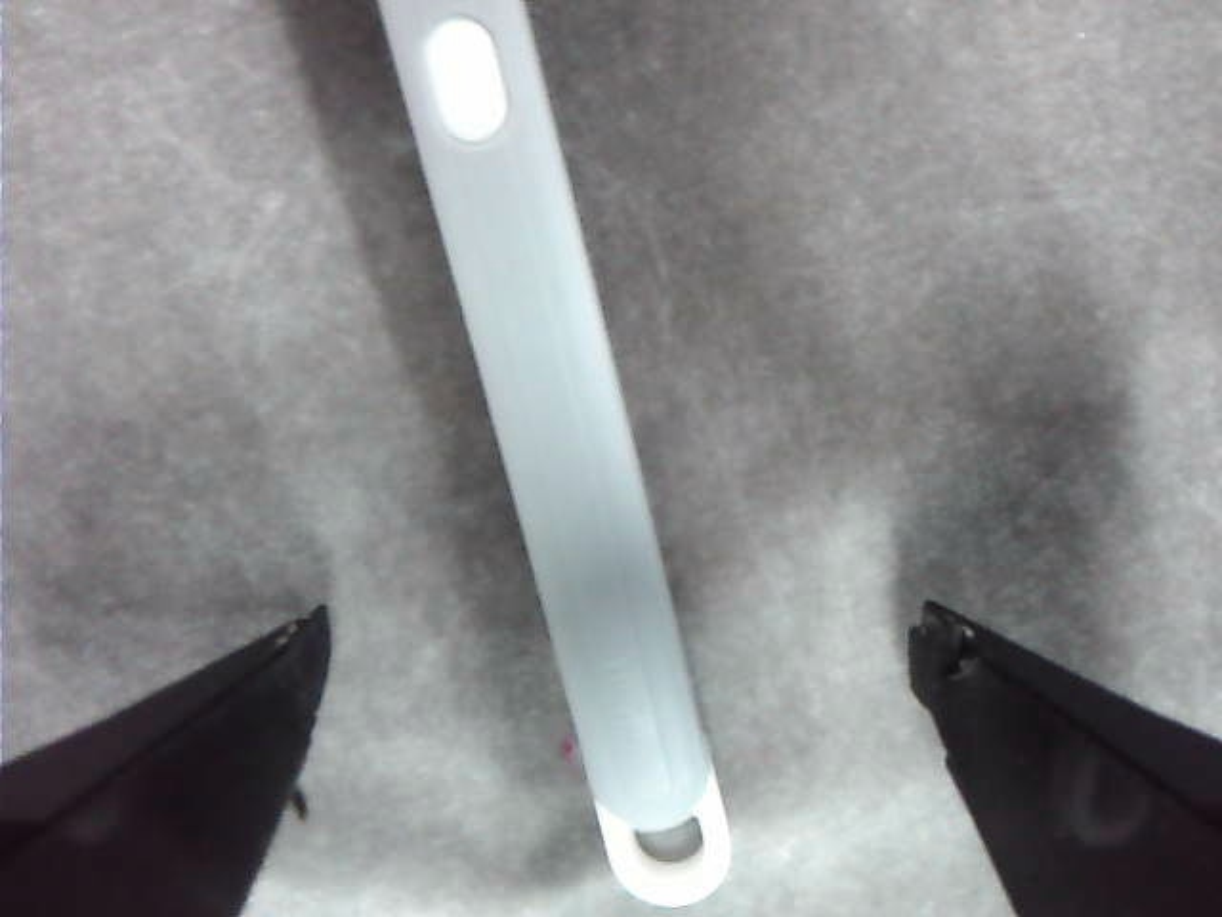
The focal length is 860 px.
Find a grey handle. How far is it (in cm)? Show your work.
Position in the image: (556, 438)
Edges: (502, 461), (629, 426)
Size in pixels = √((629 − 502)² + (461 − 426)²) = 132 px
Physical size ≈ 1.9 cm
Distance from the camera = focal length × physical size / size in pixels = 860 × 1.9 / 132 = 12.4 cm
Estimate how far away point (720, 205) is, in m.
0.139
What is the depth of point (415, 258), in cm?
13.7
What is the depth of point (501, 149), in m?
0.120
